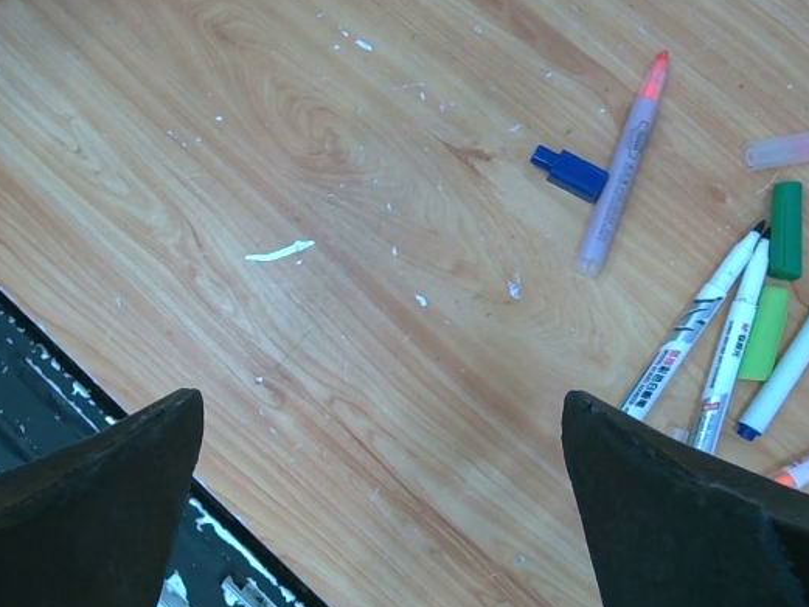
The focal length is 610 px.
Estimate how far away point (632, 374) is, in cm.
27.1
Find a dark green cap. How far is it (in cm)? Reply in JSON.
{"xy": [788, 194], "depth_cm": 25.6}
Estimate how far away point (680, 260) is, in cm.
27.0
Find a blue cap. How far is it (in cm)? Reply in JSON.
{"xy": [570, 173], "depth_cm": 26.5}
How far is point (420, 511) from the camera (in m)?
0.28
